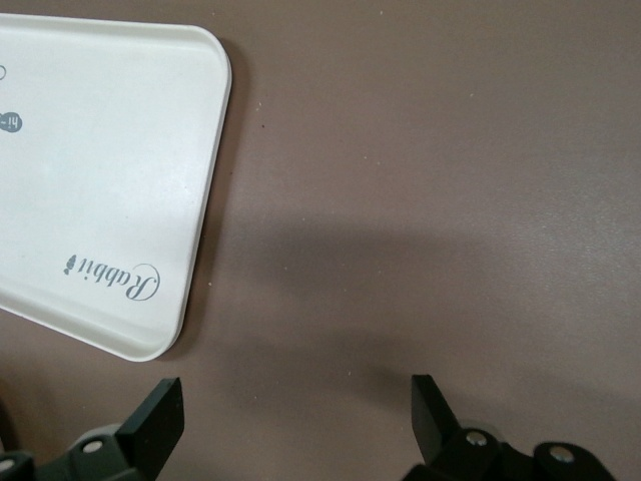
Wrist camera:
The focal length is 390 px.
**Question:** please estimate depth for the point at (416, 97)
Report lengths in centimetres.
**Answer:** 21.2 centimetres

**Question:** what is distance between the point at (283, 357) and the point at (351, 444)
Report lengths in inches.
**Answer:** 2.5 inches

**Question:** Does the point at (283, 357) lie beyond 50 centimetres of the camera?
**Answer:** no

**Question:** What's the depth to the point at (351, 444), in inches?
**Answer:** 8.7 inches

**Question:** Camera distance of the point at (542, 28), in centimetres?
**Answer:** 19.2 centimetres

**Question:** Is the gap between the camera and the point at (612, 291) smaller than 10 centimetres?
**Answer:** no

